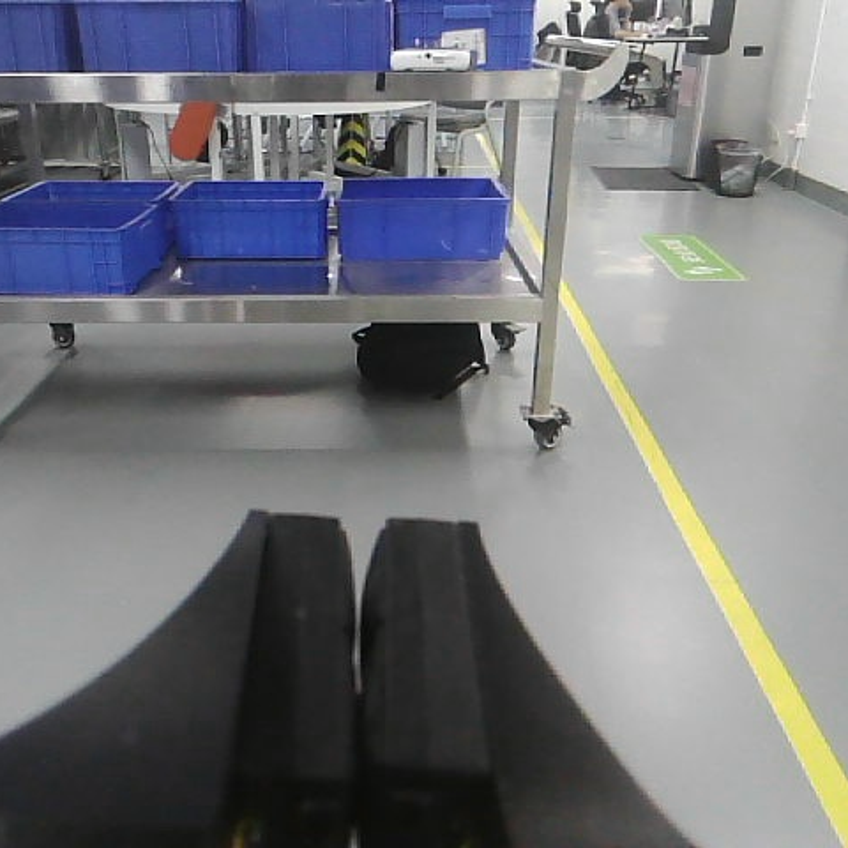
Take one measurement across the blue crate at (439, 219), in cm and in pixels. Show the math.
True size ≈ 42.9 cm
Opposite edges: (340, 219), (506, 219)
Apparent size = 506 − 340 = 166 px
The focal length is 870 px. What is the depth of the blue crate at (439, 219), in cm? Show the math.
Depth = focal length × true size / apparent size = 870 × 42.9 / 166 = 224.8 cm
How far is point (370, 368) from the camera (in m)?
2.438
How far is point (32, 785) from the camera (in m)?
0.061
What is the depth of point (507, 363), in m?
2.581
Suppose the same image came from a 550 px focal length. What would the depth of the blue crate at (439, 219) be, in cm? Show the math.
Depth = focal length × true size / apparent size = 550 × 42.9 / 166 = 142.1 cm
